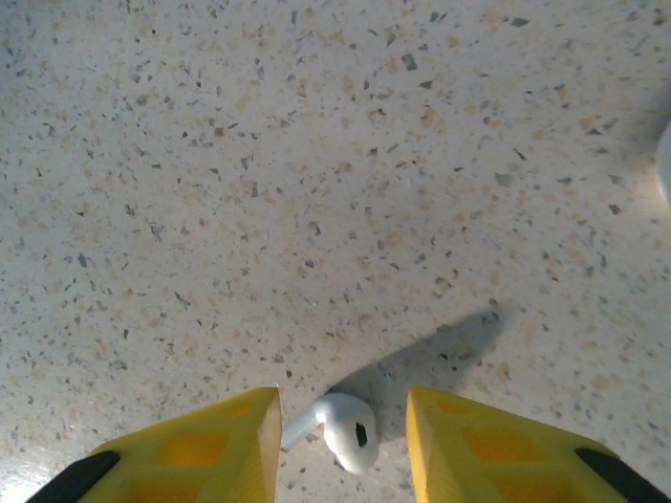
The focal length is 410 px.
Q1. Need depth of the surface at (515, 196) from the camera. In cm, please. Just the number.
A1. 10.7

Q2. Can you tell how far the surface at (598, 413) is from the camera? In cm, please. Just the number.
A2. 10.8

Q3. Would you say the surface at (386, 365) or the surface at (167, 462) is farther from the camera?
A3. surface at (386, 365)

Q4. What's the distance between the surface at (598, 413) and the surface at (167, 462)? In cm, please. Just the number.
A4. 10.6

